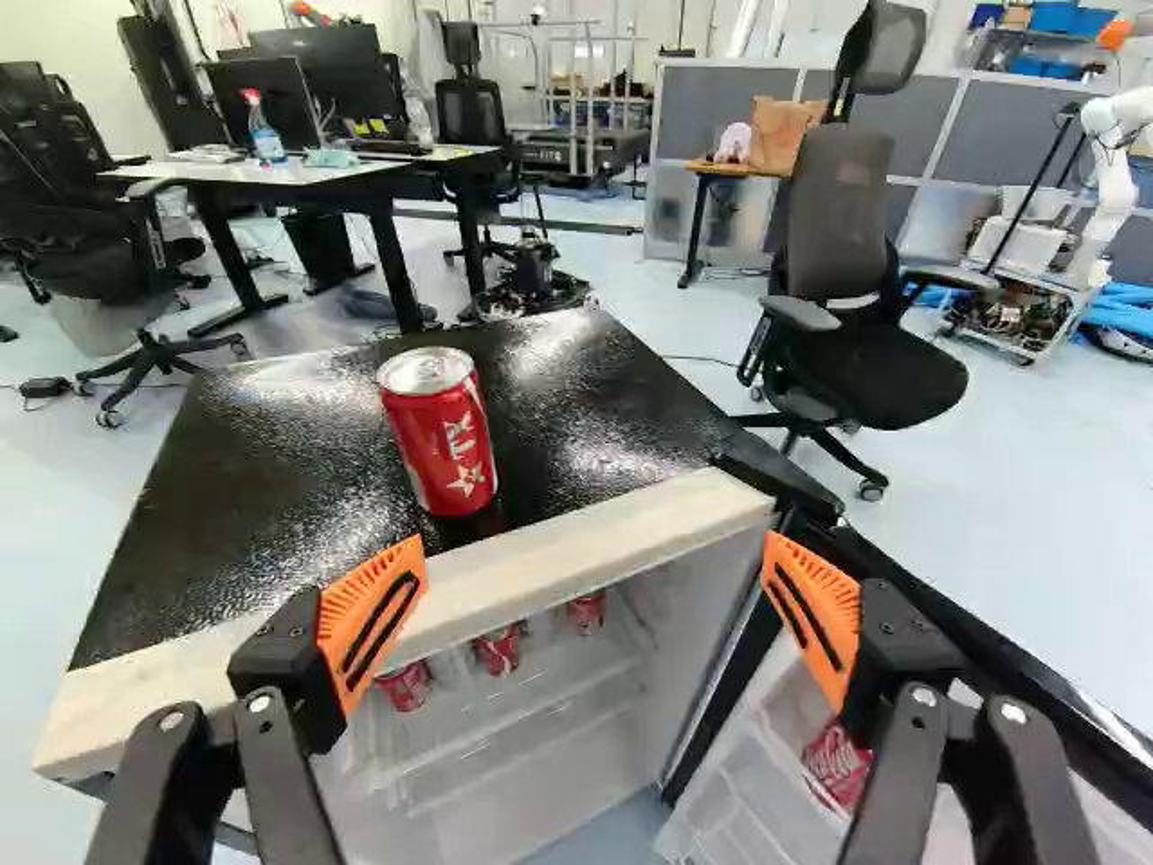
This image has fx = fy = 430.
Input: Determine the physical width of the can. I need it in inches. A rough figure will do.
Output: 2
Input: How far does the can sit from the fridge in inches? A rough figure will do.
Output: 7
Input: Tell me which of the can and the fridge sits nearer to the lens.
Output: can
Input: From end to end, how long is the can in inches? A rough figure will do.
Output: 4
